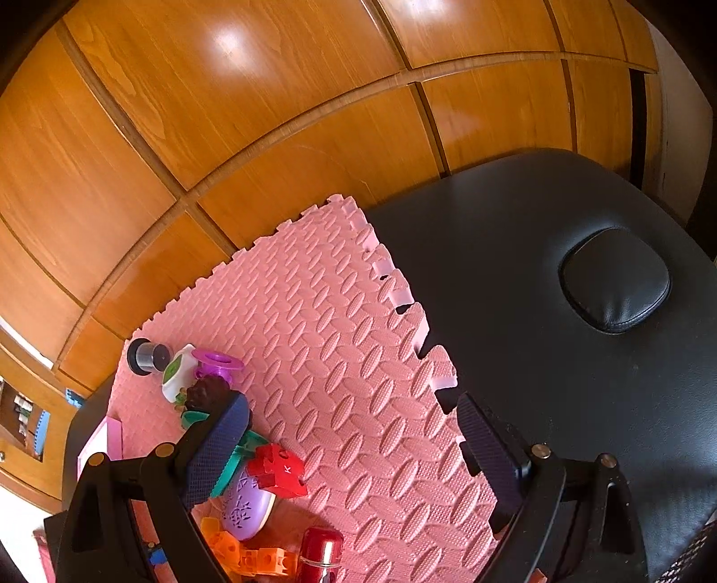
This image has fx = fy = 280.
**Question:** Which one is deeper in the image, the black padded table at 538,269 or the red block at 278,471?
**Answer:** The black padded table is farther.

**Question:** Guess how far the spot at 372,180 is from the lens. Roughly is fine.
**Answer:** 40 centimeters.

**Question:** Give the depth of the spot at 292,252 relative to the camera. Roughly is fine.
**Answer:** I'd say 35 centimeters.

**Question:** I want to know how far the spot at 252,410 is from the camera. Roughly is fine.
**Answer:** It's 23 centimeters away.

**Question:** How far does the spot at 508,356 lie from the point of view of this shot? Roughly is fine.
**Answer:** 19 centimeters.

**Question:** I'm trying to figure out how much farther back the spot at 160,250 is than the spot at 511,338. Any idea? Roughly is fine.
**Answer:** Looks like 19 centimeters.

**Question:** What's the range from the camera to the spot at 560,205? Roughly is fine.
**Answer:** Around 25 centimeters.

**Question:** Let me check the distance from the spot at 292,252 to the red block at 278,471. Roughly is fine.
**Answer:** Around 27 centimeters, point to point.

